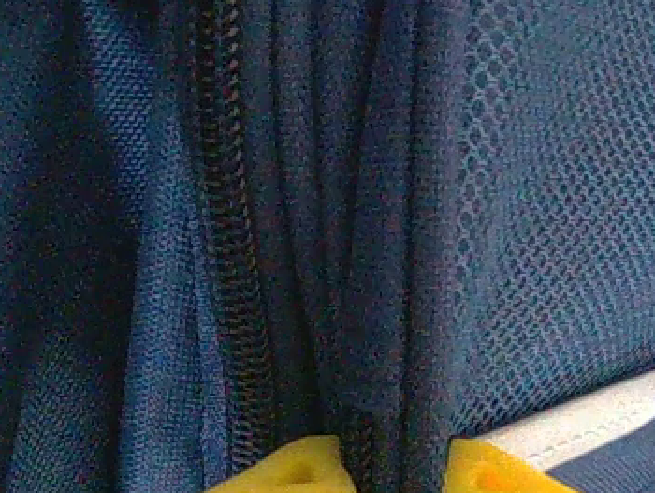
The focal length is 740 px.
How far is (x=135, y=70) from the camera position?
10.1 centimetres

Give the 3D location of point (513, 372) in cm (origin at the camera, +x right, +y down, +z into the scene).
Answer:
(2.6, 1.7, 10.1)

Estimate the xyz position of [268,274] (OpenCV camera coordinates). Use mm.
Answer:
(-7, 3, 91)

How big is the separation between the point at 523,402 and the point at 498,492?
0.098 feet

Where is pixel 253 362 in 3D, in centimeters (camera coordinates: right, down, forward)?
(-0.9, 1.5, 9.6)

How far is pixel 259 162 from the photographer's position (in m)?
0.086

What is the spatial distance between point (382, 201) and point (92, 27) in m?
0.049

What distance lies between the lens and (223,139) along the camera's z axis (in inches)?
3.36

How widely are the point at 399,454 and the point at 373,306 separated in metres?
0.017

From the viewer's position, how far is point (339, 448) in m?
0.090

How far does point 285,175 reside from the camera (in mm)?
85

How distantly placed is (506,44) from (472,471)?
1.89 inches

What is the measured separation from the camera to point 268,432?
100 mm

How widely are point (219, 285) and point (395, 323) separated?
25 millimetres

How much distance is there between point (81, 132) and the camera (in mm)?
103

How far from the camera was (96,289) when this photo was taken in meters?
0.111

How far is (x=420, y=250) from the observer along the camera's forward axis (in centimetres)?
7.8

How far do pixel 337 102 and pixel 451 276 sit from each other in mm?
23
